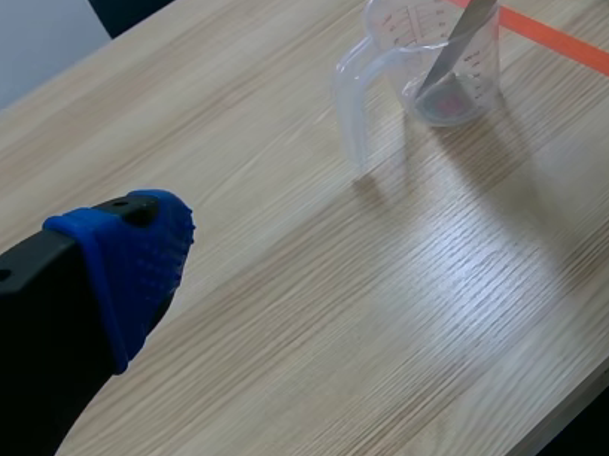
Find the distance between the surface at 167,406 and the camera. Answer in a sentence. The camera is 0.368 m from the surface at 167,406.
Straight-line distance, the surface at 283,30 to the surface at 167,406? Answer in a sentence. It's about 0.364 m.
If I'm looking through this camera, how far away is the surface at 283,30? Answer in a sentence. It's about 0.565 m away.
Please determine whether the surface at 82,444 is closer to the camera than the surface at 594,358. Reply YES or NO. NO.
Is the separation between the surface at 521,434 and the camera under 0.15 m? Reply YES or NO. NO.
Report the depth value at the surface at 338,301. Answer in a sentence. It's about 0.368 m away.
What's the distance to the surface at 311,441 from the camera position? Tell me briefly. Roughly 0.323 m from the viewpoint.
